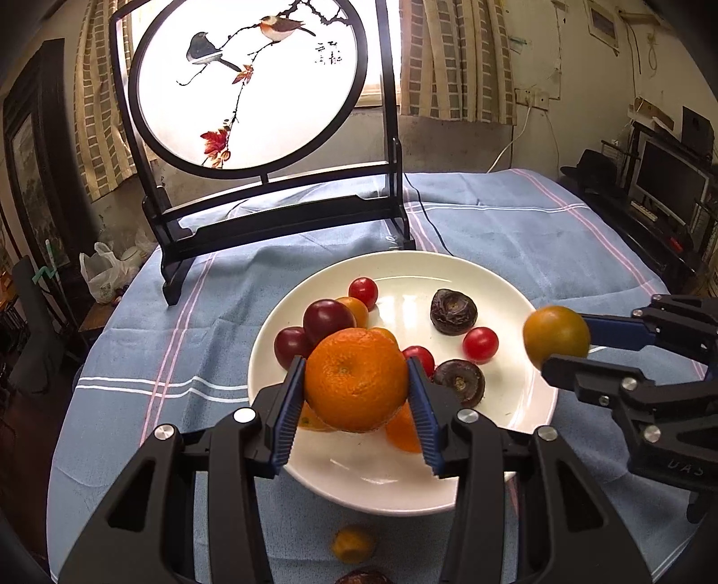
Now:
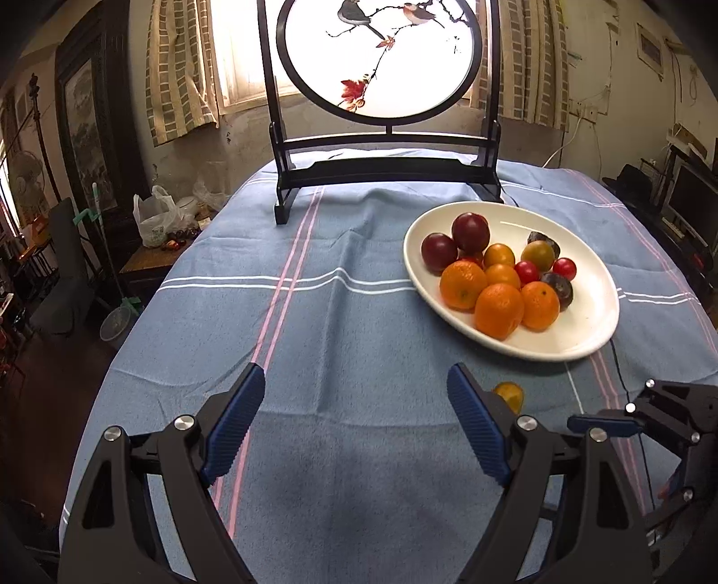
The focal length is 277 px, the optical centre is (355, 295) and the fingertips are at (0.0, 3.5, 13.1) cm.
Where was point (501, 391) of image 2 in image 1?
[338, 543]
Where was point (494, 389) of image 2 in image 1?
[335, 535]
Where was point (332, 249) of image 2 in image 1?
[201, 343]
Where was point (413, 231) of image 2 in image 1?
[274, 316]
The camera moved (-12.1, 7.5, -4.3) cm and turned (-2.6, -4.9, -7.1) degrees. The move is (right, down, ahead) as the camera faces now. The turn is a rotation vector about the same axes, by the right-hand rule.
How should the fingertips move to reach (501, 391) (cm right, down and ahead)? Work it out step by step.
In image 1: (338, 543)
Lens distortion: too large to triangulate
Depth ≈ 16.8 cm
Right of the camera ≈ 10.4 cm
Down from the camera ≈ 6.8 cm
Offset = (right, down, depth) − fingertips = (10.4, 6.8, 16.8) − (0.0, 3.5, 13.1) = (10.4, 3.3, 3.7) cm
Between the fingers? no
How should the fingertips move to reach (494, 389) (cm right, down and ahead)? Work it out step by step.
In image 1: (335, 535)
Lens distortion: too large to triangulate
Depth ≈ 17.7 cm
Right of the camera ≈ 10.3 cm
Down from the camera ≈ 6.9 cm
Offset = (right, down, depth) − fingertips = (10.3, 6.9, 17.7) − (0.0, 3.5, 13.1) = (10.3, 3.4, 4.6) cm
Between the fingers? no
